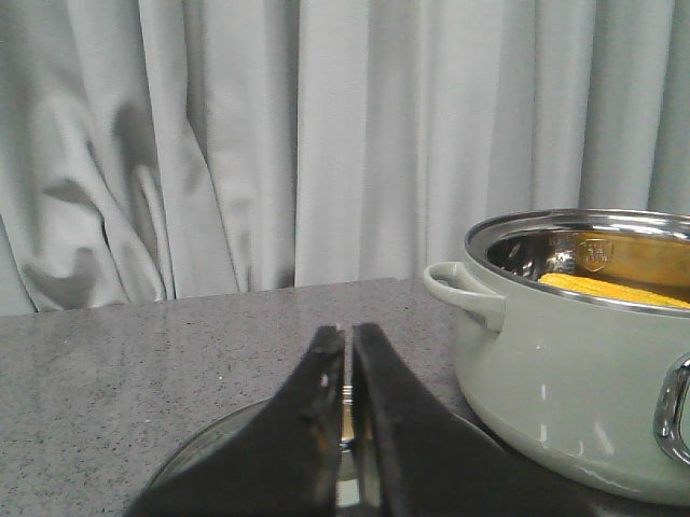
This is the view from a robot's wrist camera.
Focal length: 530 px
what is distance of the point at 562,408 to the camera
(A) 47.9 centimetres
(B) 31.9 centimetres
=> (B)
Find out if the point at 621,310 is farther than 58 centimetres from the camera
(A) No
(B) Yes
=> (A)
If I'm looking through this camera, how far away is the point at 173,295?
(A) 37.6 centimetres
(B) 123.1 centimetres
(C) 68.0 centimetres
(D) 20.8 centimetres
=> (C)
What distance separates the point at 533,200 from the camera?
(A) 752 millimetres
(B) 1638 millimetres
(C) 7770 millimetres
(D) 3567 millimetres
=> (A)
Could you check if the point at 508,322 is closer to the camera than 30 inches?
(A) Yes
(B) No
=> (A)
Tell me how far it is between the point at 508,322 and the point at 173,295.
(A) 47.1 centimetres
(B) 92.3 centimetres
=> (A)
